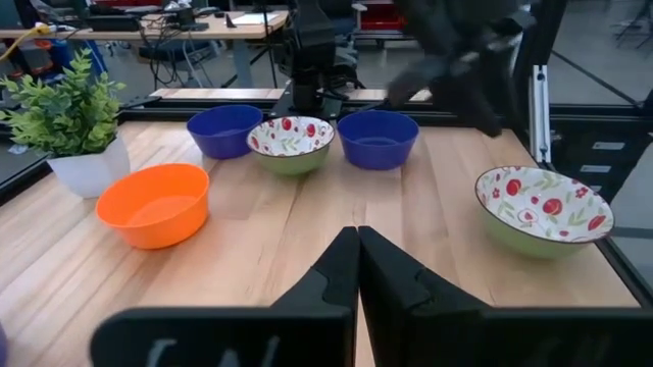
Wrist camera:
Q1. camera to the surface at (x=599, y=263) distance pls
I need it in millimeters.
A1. About 332 millimeters from the camera.

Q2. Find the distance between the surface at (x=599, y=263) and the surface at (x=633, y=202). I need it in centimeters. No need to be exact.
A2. 188 centimeters

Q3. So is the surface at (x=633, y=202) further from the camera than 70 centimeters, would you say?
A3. Yes

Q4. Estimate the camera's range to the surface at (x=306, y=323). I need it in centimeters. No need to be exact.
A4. That's 3 centimeters.

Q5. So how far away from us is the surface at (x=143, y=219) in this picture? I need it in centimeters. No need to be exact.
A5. Looks like 40 centimeters.

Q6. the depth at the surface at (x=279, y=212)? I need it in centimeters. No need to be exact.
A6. That's 41 centimeters.

